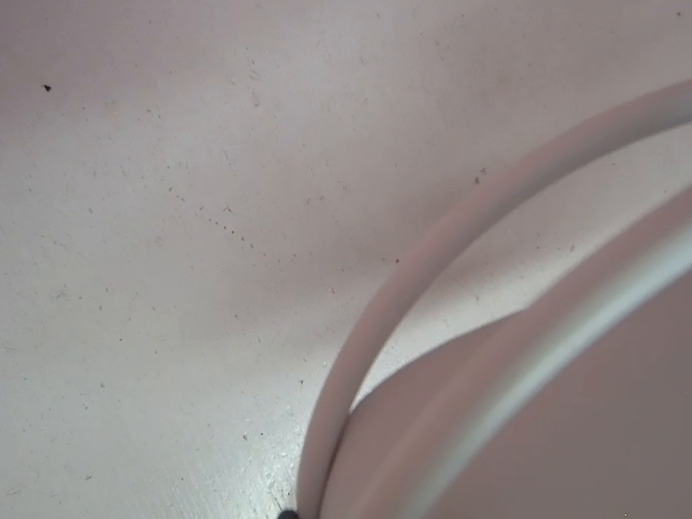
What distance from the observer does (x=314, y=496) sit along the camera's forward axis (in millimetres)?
83

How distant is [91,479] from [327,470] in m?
0.176

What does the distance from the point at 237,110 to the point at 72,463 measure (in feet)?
0.538

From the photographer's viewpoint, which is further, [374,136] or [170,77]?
[374,136]

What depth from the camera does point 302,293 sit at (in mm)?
223

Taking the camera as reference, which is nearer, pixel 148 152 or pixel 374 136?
pixel 148 152

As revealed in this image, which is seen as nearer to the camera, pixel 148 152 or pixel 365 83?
pixel 148 152

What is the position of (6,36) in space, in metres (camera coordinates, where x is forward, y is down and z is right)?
(0.183, -0.083, -0.136)

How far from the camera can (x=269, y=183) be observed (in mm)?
214

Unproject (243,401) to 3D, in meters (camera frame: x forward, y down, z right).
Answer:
(0.221, 0.062, -0.049)

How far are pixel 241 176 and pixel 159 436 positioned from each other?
117mm

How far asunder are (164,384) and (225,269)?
0.056 metres

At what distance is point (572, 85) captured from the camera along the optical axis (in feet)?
0.810

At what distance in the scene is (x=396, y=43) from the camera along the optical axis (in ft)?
0.730

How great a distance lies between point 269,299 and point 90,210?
85mm

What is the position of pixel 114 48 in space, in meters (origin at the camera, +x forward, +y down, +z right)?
(0.193, -0.081, -0.096)

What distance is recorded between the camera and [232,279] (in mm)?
214

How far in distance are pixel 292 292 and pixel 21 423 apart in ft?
0.426

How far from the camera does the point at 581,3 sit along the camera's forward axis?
0.244 metres

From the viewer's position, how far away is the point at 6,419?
0.195 metres

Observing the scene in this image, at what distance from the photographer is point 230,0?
203 mm
